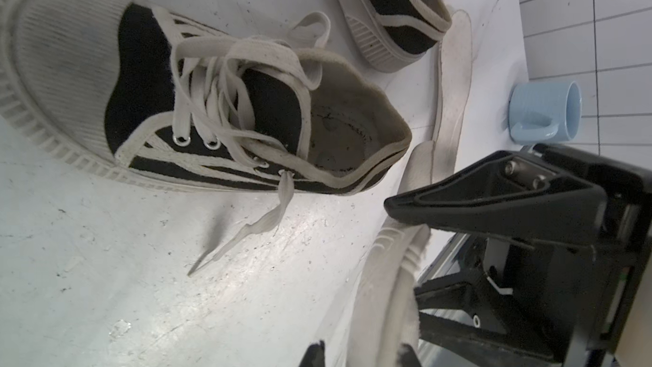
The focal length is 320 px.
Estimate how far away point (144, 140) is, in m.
0.16
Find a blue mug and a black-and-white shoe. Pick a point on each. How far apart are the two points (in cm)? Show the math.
Blue mug: at (545, 111), depth ≈ 48.8 cm
Black-and-white shoe: at (178, 98), depth ≈ 15.6 cm
Difference in the image plane ≈ 38.5 cm
Depth difference = 48.8 - 15.6 = 33.2 cm
Straight-line distance = sqrt(difference in the image plane^2 + depth difference^2) = sqrt(38.5^2 + 33.2^2) = 50.8 cm
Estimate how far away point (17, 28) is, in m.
0.13
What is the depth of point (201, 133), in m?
0.16
